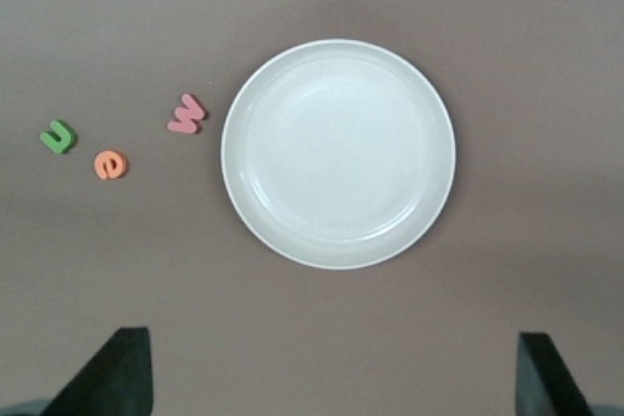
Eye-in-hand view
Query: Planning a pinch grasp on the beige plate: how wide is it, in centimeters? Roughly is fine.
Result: 20
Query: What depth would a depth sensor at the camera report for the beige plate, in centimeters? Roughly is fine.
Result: 55
